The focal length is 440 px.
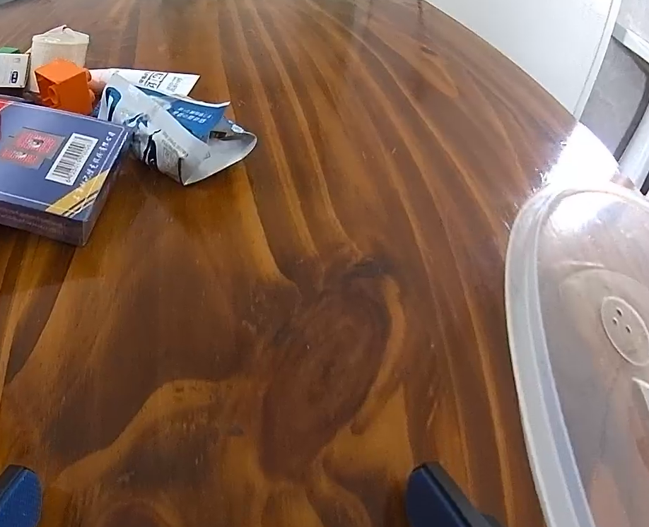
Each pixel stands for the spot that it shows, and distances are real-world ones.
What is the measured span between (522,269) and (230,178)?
134 mm

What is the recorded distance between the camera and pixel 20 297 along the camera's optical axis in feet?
0.438

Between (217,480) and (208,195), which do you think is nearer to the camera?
(217,480)

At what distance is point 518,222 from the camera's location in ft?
0.664

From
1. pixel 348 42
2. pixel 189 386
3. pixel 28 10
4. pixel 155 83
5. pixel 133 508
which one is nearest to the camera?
pixel 133 508

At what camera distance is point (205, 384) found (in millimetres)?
124

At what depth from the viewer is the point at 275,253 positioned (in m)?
0.163

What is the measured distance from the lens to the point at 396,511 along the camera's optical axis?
10.7 cm

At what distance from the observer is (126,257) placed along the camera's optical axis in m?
0.152

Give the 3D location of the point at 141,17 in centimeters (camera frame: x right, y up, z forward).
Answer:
(-16.7, 26.5, 37.1)

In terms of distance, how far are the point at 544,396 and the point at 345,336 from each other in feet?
0.254

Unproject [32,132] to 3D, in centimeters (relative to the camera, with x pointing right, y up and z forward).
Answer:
(-12.0, 6.3, 15.2)

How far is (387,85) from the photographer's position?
0.284 meters

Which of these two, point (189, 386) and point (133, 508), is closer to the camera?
point (133, 508)

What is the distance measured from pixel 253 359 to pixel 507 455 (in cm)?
8.9

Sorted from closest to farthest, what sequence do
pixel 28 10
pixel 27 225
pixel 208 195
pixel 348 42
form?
1. pixel 27 225
2. pixel 208 195
3. pixel 348 42
4. pixel 28 10

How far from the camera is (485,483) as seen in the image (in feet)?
0.380

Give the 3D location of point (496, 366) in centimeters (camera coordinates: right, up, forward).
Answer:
(6.3, -3.4, 14.5)

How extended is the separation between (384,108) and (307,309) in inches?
6.44

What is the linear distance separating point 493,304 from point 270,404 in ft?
0.316

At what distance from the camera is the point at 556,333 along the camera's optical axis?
159 millimetres

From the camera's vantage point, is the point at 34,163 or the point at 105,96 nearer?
the point at 34,163
